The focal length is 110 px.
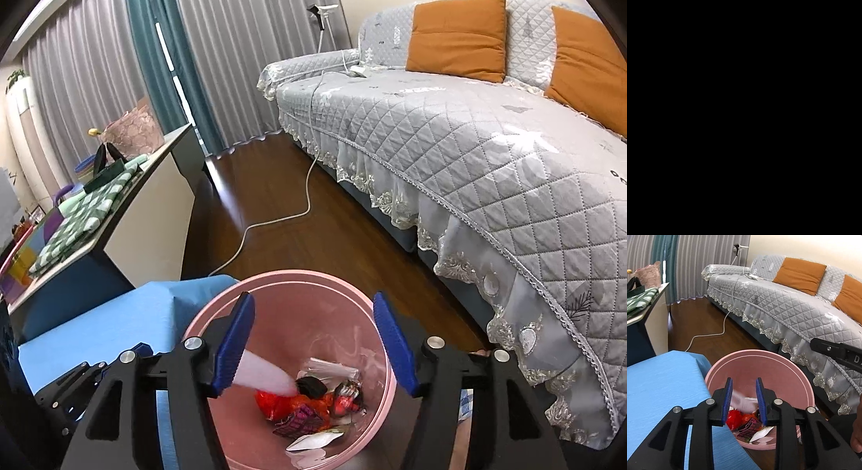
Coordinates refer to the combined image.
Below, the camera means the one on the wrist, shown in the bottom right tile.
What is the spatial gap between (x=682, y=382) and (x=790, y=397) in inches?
11.04

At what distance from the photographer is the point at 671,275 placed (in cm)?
116.0

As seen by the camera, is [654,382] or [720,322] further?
[720,322]

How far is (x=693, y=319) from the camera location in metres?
1.022

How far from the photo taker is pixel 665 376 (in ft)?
0.544

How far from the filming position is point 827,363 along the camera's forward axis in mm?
347

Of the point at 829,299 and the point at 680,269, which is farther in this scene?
the point at 680,269

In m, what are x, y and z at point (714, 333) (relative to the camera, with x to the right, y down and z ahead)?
(-0.241, -0.153, 0.852)

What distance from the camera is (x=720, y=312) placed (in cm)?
119.5

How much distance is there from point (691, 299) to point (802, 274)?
1748 mm

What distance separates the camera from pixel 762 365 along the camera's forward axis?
1.068 ft

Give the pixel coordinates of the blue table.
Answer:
[645, 385]

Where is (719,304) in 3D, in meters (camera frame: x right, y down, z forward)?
(-0.253, -0.492, 1.040)

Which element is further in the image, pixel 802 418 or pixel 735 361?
pixel 735 361

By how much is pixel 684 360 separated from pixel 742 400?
254mm

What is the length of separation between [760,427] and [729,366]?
230 mm

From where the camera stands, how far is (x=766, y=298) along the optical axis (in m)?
0.539

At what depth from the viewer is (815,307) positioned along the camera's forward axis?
0.351m
